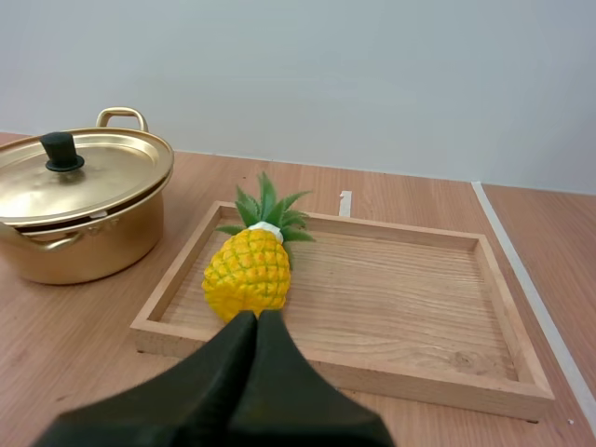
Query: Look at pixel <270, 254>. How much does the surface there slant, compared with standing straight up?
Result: 53 deg
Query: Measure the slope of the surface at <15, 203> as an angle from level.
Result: 4 deg
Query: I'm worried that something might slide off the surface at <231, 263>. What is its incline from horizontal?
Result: 23 deg
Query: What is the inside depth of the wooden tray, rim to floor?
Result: 1.7 cm
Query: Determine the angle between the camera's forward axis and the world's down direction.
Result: 55 deg
